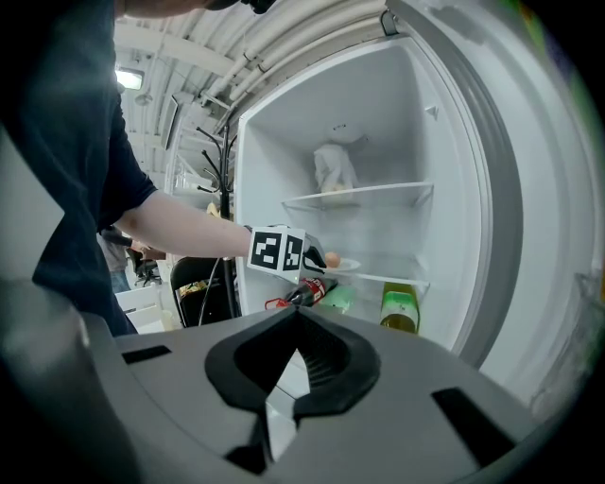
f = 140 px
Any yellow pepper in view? no
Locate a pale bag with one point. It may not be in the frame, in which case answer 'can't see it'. (x=333, y=169)
